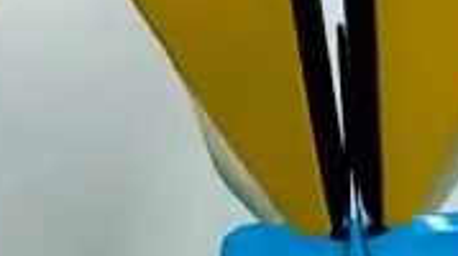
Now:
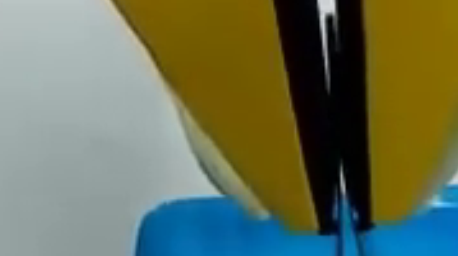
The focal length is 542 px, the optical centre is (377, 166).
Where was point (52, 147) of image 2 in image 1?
[98, 172]
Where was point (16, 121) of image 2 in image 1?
[60, 147]
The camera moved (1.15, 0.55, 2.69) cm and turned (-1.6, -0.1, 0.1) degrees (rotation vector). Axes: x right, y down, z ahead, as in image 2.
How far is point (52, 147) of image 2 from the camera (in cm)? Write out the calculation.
Same point in image 1: (98, 172)
Lens distortion: too large to triangulate
Depth ≈ 21.7 cm
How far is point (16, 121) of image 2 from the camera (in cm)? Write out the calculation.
Same point in image 1: (60, 147)
Lens distortion: too large to triangulate
Depth ≈ 22.7 cm
